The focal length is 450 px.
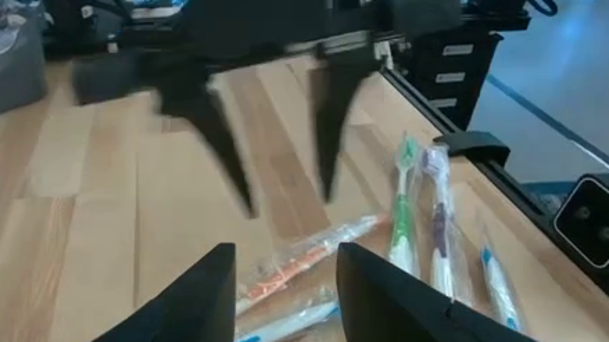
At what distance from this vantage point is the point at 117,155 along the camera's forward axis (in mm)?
363

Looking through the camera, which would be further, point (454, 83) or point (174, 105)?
point (454, 83)

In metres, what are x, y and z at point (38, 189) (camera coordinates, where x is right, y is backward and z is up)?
(-0.203, -0.320, -0.013)

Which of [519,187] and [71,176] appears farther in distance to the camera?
[519,187]

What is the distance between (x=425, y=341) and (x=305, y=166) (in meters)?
0.30

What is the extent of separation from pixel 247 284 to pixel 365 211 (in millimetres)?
109

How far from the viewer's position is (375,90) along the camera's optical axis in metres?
0.50

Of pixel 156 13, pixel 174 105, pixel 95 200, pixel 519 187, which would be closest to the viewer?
pixel 174 105

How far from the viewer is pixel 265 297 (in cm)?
25.7

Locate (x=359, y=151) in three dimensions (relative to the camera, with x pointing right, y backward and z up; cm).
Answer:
(4.6, -39.5, 1.7)

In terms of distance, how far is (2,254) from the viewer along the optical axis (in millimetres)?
264

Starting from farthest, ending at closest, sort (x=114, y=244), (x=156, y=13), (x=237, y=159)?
(x=156, y=13), (x=114, y=244), (x=237, y=159)

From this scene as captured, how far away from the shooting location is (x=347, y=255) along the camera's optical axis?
0.327 feet

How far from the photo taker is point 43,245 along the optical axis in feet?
0.90

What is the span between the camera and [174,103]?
8.05 inches

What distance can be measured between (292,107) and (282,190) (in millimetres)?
138

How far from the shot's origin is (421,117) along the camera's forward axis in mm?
454

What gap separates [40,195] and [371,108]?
314 millimetres

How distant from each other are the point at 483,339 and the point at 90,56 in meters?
0.58

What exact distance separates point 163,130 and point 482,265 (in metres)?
0.28

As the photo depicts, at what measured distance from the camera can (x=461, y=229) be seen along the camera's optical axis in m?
0.32

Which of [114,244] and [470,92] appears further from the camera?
[470,92]

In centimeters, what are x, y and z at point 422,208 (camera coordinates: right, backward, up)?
(8.4, -33.8, -2.7)
